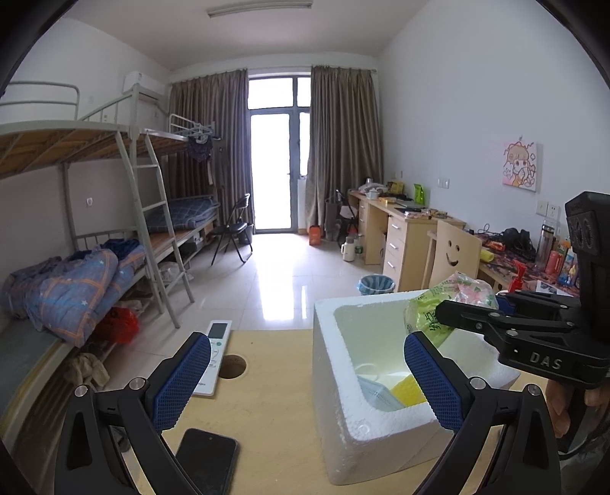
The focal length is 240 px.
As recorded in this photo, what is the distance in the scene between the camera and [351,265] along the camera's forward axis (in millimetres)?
2598

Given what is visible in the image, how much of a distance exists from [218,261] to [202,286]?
0.652 m

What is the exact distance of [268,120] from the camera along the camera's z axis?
308.7 centimetres

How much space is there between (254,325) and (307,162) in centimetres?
257.4

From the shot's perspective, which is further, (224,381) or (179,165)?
(179,165)

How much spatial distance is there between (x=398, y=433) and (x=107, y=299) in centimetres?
142.5

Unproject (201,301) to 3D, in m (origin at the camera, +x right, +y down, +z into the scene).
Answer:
(-0.918, 0.315, 1.882)

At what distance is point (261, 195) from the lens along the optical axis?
3522 mm

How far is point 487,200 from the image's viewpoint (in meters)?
1.250

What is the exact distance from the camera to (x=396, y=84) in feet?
7.358

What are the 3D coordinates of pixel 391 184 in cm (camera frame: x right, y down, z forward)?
(104.9, -100.2, 266.7)

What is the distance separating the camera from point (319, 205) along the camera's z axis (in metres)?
3.341

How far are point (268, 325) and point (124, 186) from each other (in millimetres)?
2458

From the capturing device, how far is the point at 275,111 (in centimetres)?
302.2

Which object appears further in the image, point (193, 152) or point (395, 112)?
point (395, 112)

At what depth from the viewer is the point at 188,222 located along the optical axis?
247.4cm

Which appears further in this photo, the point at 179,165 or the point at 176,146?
the point at 179,165
